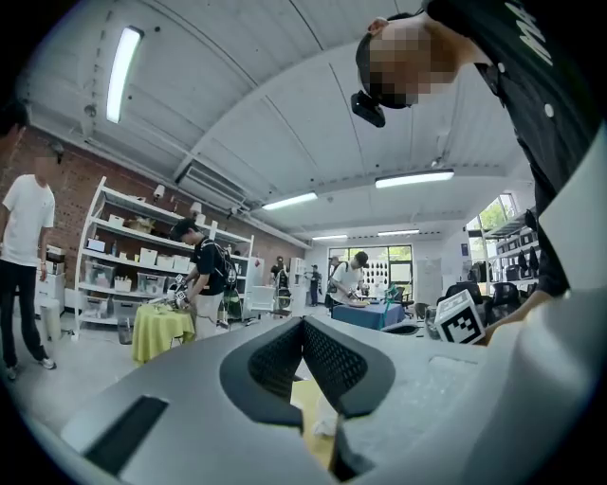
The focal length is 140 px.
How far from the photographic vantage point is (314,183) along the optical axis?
8.955ft

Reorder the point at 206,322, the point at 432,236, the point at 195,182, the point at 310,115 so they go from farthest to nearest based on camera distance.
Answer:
the point at 432,236 → the point at 195,182 → the point at 310,115 → the point at 206,322

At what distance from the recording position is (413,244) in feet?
15.866

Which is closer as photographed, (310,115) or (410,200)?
(310,115)

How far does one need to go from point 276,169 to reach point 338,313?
2.530m

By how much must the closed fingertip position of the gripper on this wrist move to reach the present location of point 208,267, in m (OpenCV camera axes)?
(-0.891, 0.171, 1.058)

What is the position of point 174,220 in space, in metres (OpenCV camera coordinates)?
(-2.248, -0.402, 1.984)

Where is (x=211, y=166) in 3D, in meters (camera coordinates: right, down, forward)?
(-1.576, -1.309, 2.006)

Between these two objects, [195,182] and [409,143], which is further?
[195,182]

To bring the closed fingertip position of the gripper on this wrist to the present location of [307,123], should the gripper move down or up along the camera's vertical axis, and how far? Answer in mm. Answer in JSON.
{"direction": "up", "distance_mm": 1560}

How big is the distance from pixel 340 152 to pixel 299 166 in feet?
2.375

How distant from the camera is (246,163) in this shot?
7.303 feet

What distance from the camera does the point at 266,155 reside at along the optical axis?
206.8cm

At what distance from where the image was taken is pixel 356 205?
3390 millimetres

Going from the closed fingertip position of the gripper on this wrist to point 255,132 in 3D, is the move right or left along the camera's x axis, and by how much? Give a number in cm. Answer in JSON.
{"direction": "left", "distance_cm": 67.3}

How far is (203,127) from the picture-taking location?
1440 millimetres

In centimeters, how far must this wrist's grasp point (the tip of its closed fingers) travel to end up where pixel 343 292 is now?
215.1

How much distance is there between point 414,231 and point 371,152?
3.114 m

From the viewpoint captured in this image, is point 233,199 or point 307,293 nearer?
point 233,199

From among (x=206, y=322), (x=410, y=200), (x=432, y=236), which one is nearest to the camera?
(x=206, y=322)

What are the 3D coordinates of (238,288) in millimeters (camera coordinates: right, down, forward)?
(-1579, 1092, 3193)

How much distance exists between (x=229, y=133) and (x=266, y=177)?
3.630ft

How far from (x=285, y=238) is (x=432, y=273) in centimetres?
567.4

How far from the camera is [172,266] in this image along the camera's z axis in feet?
5.984

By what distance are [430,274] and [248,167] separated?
6.543 metres

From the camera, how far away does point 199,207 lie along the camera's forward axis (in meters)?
2.303

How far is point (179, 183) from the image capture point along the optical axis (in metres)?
2.225
